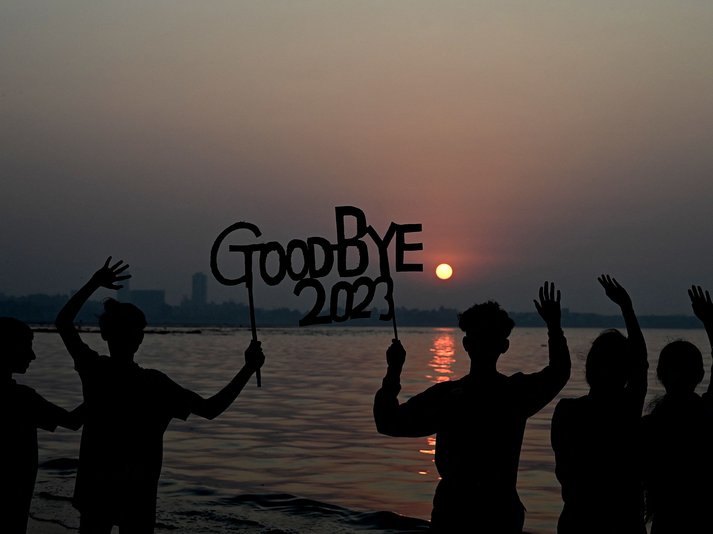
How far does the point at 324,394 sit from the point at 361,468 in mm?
14703

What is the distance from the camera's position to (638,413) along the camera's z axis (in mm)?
4425

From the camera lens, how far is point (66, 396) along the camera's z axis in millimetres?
26874

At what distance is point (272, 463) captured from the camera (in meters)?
16.5

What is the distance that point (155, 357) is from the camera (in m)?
55.7

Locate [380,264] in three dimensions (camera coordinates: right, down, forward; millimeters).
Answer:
(159, -13, 5223)

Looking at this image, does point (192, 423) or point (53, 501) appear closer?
point (53, 501)

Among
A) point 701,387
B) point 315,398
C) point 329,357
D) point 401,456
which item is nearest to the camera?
point 401,456

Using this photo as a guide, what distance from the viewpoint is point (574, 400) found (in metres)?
4.59

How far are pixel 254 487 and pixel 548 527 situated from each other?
530 centimetres

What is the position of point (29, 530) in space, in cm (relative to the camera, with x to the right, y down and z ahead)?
(-420, 339, 991)

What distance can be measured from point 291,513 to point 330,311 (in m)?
8.05

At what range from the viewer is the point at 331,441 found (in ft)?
63.6

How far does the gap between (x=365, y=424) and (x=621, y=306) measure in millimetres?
18063

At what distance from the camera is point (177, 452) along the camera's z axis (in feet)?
57.4

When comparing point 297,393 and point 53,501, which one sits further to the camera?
point 297,393

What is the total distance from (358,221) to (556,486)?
11.3 m

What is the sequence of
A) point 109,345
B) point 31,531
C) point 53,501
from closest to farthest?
1. point 109,345
2. point 31,531
3. point 53,501

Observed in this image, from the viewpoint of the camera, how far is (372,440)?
19637mm

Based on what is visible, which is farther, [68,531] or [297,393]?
[297,393]

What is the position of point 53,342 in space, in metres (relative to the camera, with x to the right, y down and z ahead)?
(-30.79, 7.67, 78.31)

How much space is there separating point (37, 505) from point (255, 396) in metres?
17.6

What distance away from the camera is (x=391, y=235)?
5.31 meters
